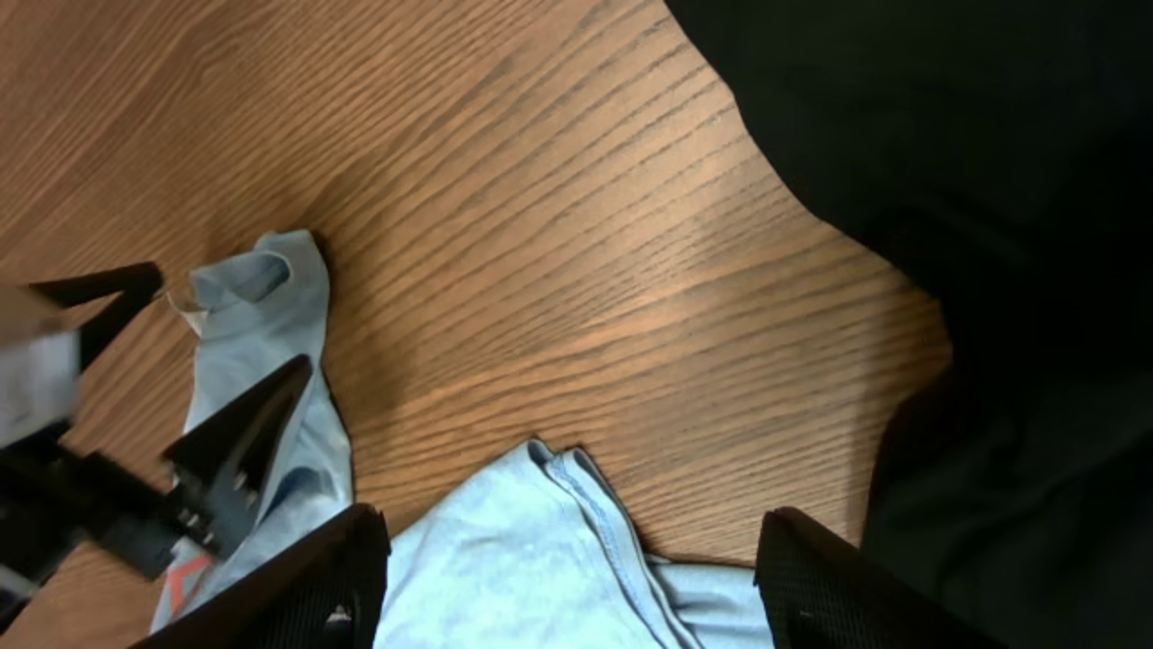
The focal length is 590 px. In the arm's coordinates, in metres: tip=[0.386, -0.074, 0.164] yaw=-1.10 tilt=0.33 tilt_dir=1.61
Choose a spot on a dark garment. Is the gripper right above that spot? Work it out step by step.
Dark garment: at (946, 116)
Spot straight below the gripper: (691, 293)
Offset right in the picture ≈ 0.080 m
Offset up in the picture ≈ 0.071 m
Picture right, in the arm's axes = (cos(yaw), sin(yaw)) = (cos(-1.10), sin(-1.10)) = (0.454, -0.891)
Picture up, in the arm's axes = (-sin(yaw), cos(yaw)) = (0.891, 0.454)
Move = offset right × picture right + offset up × picture up = 0.080 × (0.454, -0.891) + 0.071 × (0.891, 0.454) = (0.100, -0.039) m
Target = tip + move = (0.386, -0.074) + (0.100, -0.039) = (0.486, -0.113) m
Length of the move = √(0.100² + (-0.039)²) = 0.107 m
Lined up (within 0.02 m)? 0.107 ≥ 0.02, so no
